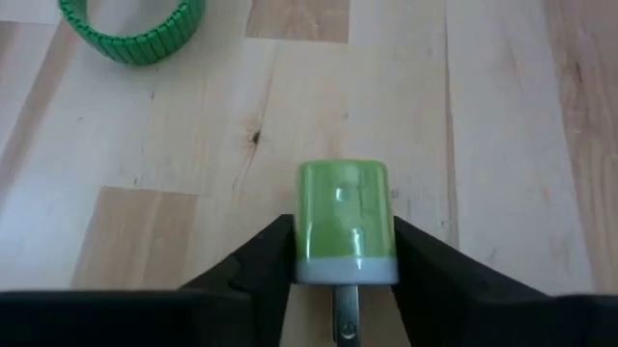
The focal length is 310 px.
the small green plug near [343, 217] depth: 85 millimeters.
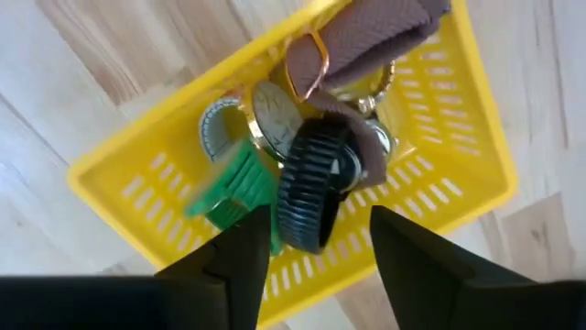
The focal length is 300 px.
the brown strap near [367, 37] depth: 90 millimeters.
